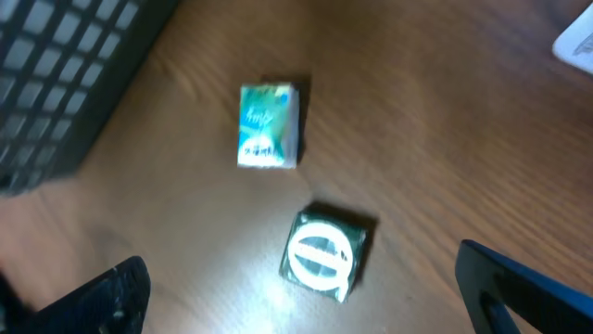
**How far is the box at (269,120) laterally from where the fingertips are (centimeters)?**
2 left

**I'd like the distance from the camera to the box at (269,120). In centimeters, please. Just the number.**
27

